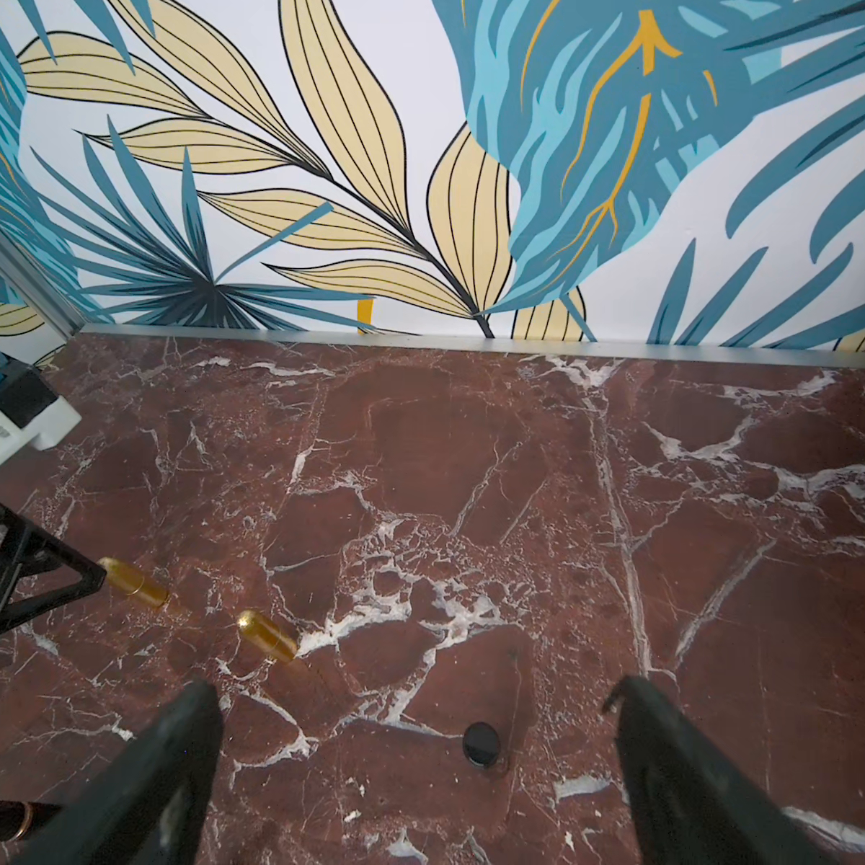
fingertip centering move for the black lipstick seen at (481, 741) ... 3 cm to the right, 16 cm down
